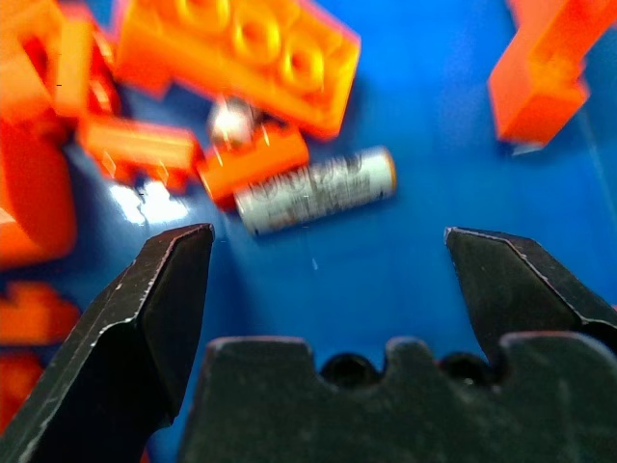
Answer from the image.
how big is the battery at (313, 192) lengthwise

5 centimeters

I'd like to know the distance between the bright orange plastic building block at (280, 55) and the chunky orange plastic brick at (127, 149).

5 centimeters

i need the depth for the chunky orange plastic brick at (127, 149)

10 centimeters

